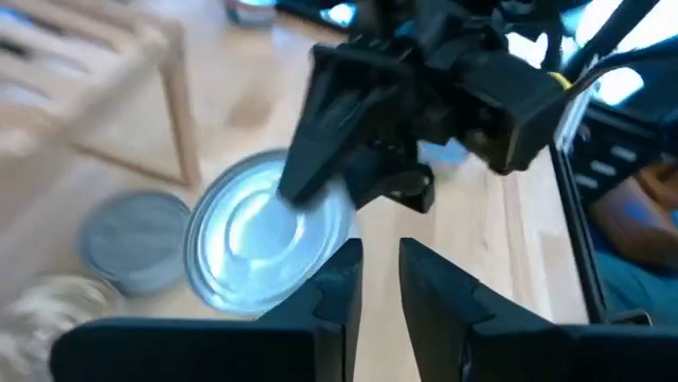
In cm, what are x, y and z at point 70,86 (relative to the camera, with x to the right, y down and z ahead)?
(-14.2, -5.6, 17.7)

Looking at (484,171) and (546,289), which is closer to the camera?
(546,289)

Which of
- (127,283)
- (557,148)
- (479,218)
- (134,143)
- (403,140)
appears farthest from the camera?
(557,148)

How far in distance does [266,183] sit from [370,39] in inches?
3.45

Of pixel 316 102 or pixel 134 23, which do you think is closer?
pixel 316 102

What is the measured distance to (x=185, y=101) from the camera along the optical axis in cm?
27.7

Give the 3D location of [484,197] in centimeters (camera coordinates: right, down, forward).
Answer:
(18.9, 0.5, 45.3)

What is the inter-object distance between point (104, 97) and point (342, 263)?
0.586 ft

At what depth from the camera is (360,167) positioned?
0.210m

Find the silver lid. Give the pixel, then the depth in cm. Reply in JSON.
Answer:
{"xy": [257, 236], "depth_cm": 16.4}

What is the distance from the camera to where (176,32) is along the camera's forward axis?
23.1 cm

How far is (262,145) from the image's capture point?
1.339ft

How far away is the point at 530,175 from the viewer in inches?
19.91

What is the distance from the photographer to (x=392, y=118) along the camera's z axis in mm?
171

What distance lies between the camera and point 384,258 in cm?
35.9

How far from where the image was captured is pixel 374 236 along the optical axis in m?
0.372

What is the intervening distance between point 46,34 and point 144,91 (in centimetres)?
22.8

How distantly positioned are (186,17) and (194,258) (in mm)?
497
